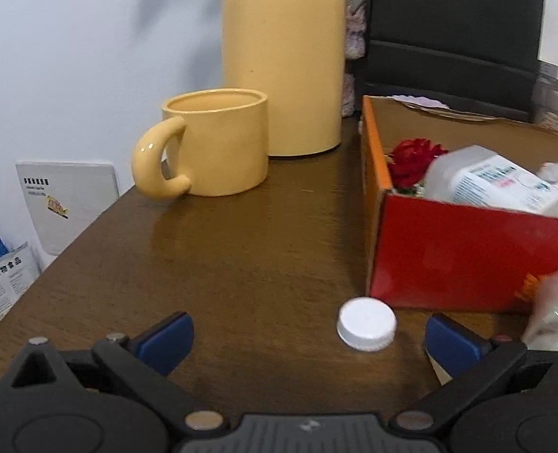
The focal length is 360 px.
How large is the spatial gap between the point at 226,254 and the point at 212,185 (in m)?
0.084

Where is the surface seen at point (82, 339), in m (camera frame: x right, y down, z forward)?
(-0.111, 0.062, 0.170)

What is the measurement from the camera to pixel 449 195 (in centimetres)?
19.0

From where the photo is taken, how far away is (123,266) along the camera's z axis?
0.225 metres

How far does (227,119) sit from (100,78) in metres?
0.589

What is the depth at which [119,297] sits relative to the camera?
0.199m

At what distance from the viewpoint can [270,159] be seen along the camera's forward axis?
0.368 meters

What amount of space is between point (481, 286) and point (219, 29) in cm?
60.0

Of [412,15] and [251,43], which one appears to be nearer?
[251,43]

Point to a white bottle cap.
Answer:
(367, 323)

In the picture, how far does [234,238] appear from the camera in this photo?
0.825 feet

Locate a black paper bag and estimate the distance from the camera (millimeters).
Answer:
[454, 13], 385 millimeters

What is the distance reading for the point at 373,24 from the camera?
42.6 cm

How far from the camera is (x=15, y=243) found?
107.4 cm

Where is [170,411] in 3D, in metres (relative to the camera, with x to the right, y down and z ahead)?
(-0.022, 0.037, 0.063)

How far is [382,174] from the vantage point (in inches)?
6.60

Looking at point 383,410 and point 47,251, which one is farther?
point 47,251

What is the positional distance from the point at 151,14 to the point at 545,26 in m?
0.729

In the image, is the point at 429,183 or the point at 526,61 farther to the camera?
the point at 526,61

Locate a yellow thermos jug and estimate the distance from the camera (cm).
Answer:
(283, 33), 30.9 cm
